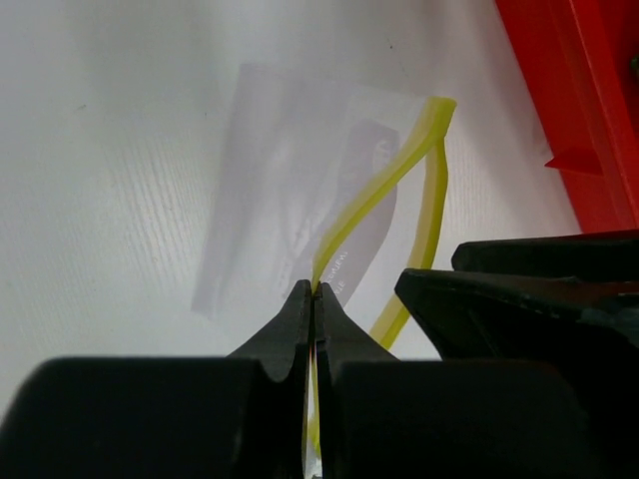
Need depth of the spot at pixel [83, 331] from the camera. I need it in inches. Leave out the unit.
10
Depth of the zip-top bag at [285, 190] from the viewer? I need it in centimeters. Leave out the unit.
26
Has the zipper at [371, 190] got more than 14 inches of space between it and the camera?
Nope
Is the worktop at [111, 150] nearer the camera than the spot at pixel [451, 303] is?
Nope
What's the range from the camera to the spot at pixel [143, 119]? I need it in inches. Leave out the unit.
9
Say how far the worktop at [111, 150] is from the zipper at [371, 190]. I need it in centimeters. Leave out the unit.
17
